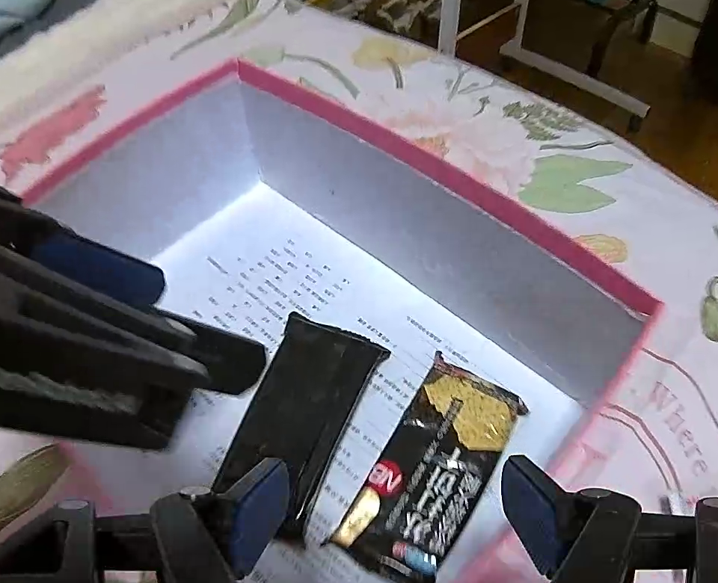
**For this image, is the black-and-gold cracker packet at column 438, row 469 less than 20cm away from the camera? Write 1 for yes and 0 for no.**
0

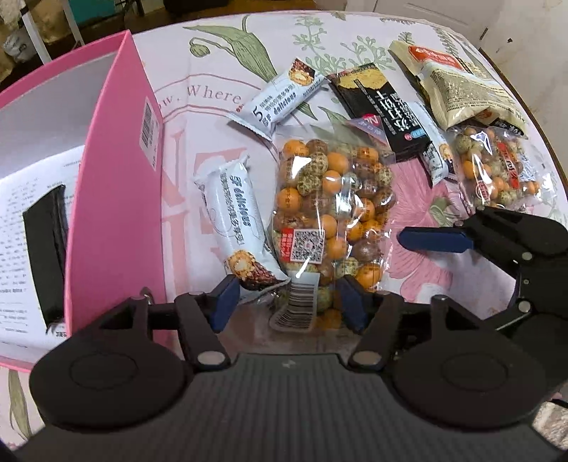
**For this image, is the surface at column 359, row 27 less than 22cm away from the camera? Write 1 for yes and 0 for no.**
0

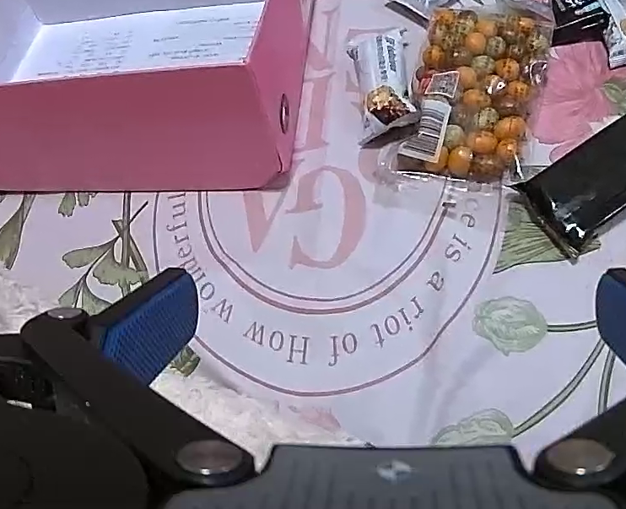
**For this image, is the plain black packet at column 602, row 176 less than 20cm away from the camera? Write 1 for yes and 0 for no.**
0

